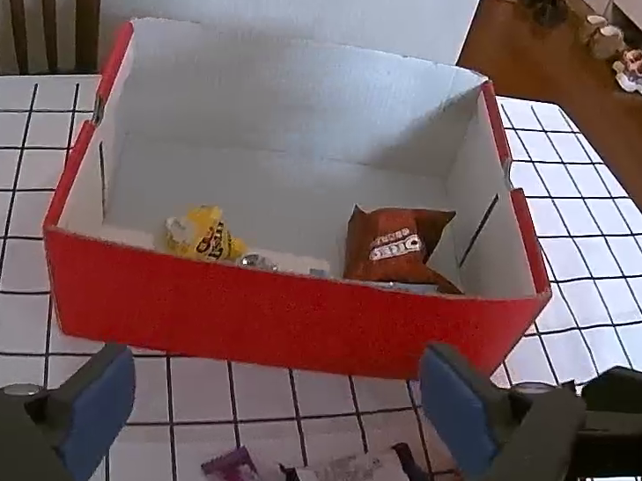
Before I do anything, I need to know how wide the box seen at (283, 134) is.
The box seen at (283, 134): about 0.278 m.

Is it the box seen at (283, 134) or the brown snack pack that's closer to the camera?
That's the brown snack pack.

